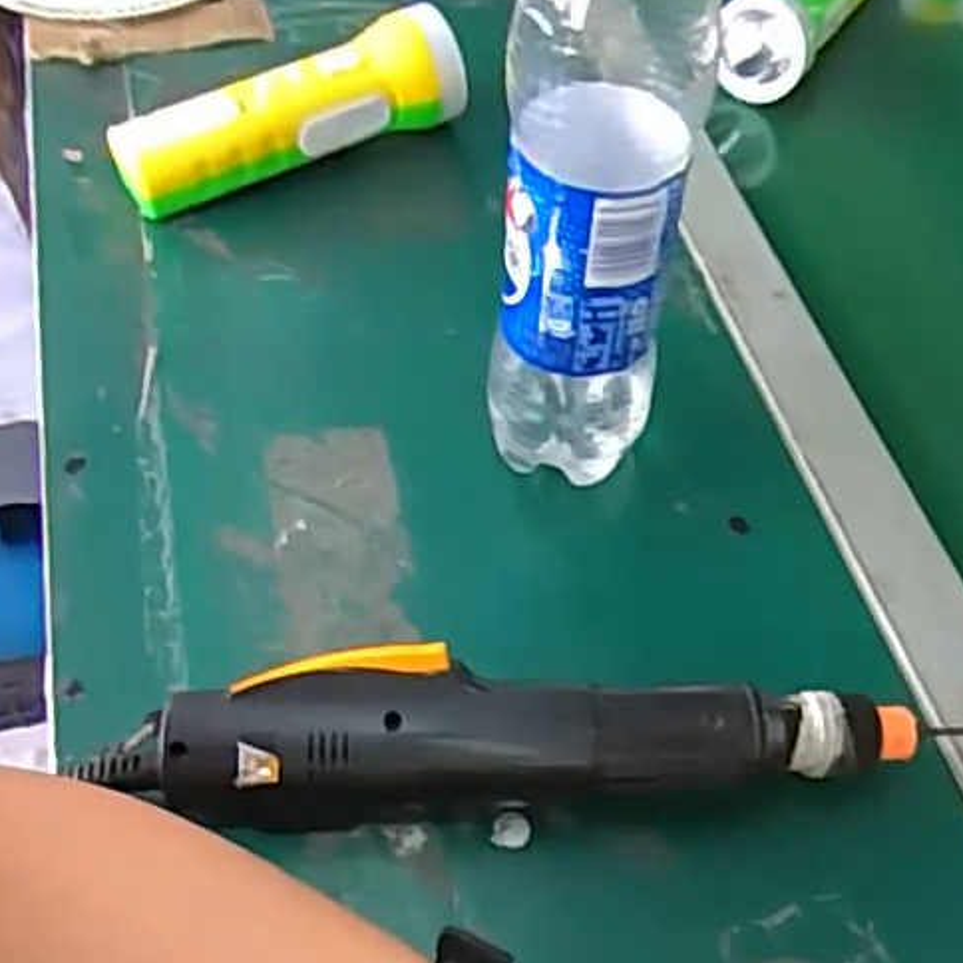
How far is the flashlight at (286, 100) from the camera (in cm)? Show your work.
Edges: (121, 180), (462, 53)
Real size ≈ 17.5 cm
Size in pixels = sqrt((462 - 121)^2 + (180 - 53)^2) = 364 px
Focal length ≈ 1140 px
Depth = focal length * real size / size in pixels = 1140 * 17.5 / 364 = 54.8 cm
